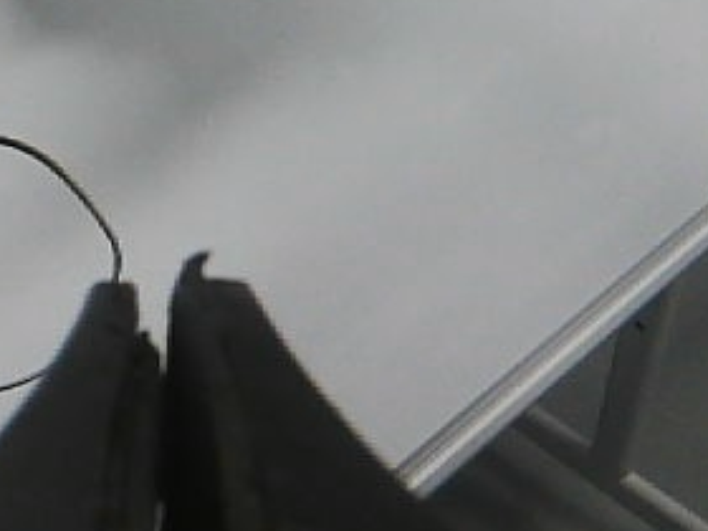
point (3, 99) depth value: 0.395m
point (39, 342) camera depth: 0.412m
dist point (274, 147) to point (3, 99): 0.108m
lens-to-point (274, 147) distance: 0.461m
